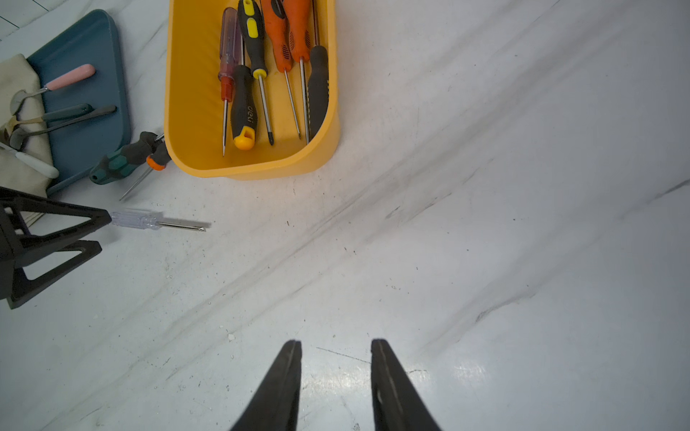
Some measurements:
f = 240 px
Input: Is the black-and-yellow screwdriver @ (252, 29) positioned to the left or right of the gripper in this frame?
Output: Left
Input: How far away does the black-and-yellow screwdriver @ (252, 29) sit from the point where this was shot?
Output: 0.259 meters
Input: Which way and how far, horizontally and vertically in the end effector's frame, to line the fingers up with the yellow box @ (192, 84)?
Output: 0.150 meters to the left, 0.090 meters up
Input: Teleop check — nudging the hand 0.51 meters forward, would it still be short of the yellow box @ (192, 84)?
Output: No
